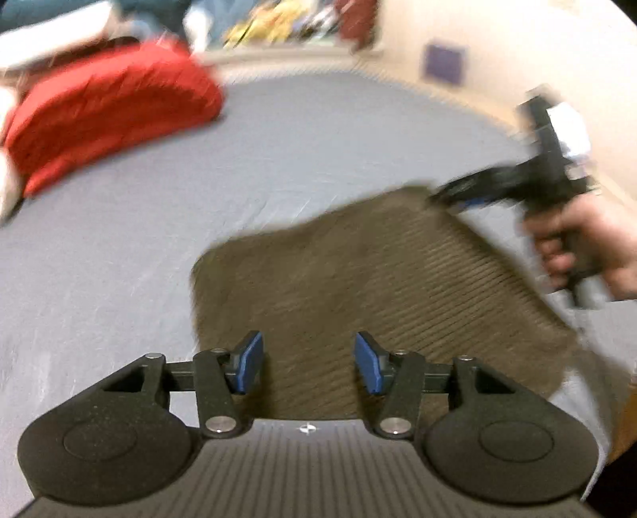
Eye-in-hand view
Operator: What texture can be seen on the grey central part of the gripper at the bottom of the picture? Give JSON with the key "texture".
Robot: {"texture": "ribbed with parallel ridges"}
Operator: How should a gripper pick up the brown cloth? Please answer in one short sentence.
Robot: Pinch it gently by an edge or corner and lift slowly so it doesn't bunch up.
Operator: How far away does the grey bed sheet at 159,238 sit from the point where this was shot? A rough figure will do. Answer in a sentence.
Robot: The grey bed sheet at 159,238 lies at roughly 13 inches from the camera.
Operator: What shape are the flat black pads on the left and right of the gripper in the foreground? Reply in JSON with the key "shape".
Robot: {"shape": "round"}
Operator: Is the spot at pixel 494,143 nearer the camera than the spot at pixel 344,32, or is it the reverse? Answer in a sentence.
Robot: From the camera's viewpoint, the closer of the spot at pixel 494,143 and the spot at pixel 344,32 is the spot at pixel 494,143.
